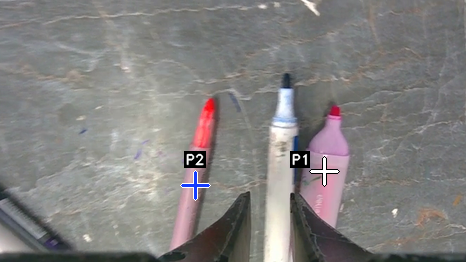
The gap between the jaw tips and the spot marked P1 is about 1.3 in.
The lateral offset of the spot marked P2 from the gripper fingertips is 1.7 in left.
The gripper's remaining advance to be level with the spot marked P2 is 0.8 in.
